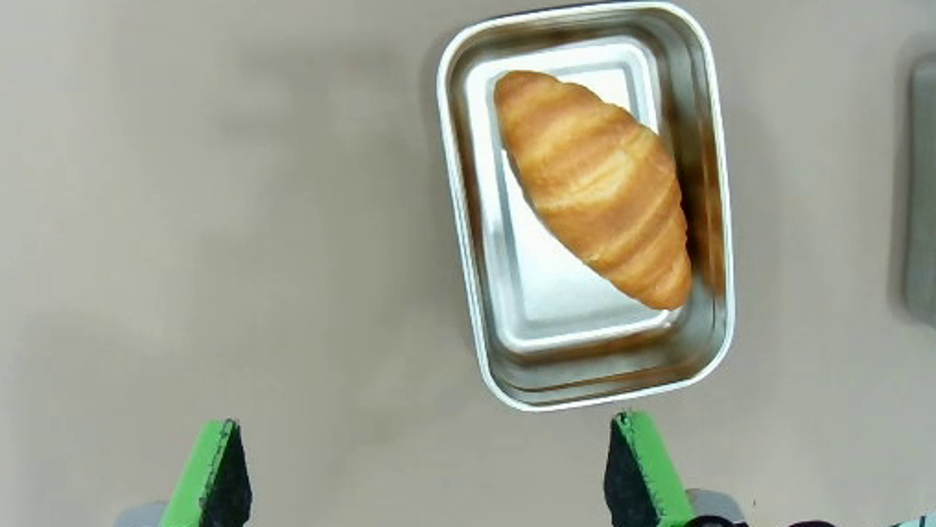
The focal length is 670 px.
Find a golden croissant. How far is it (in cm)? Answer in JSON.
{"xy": [596, 174], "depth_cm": 29.3}
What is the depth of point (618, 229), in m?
0.299
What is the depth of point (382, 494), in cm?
39.1
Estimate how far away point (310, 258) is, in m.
0.360
